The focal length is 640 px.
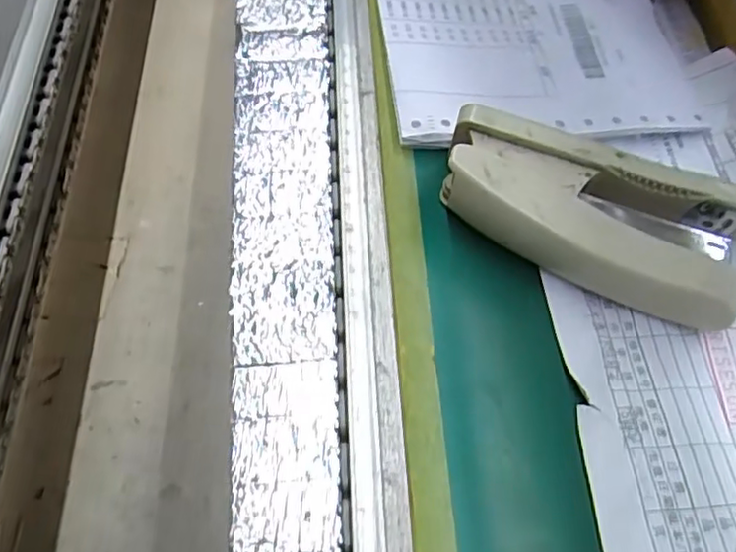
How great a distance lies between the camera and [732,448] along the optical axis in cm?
21.0

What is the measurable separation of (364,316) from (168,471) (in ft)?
0.49

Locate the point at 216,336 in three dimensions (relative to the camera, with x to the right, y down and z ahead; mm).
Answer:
(-83, 33, 354)

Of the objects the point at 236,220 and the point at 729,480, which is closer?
the point at 729,480

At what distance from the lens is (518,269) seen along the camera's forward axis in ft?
0.80

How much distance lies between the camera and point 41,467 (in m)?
0.32

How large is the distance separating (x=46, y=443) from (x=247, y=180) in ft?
0.60

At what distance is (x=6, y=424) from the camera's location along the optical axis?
256mm

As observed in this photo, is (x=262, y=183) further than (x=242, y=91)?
No

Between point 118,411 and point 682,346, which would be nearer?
point 682,346

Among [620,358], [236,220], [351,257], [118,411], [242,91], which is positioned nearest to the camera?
[620,358]

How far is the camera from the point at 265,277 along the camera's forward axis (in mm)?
362

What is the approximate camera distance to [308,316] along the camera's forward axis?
1.143 ft

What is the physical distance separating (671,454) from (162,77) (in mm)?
399

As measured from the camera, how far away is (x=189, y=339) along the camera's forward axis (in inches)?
13.94

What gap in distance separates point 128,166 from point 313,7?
18.8cm

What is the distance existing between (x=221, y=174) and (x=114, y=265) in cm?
8.5

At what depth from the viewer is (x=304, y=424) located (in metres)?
0.32

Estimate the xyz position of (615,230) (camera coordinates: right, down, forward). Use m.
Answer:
(0.090, -0.017, 0.227)

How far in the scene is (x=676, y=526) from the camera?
0.20 meters

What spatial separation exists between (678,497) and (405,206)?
0.461 ft

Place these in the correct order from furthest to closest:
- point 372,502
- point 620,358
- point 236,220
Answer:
point 236,220 → point 620,358 → point 372,502

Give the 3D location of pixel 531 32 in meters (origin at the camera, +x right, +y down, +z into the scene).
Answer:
(0.079, -0.118, 0.305)
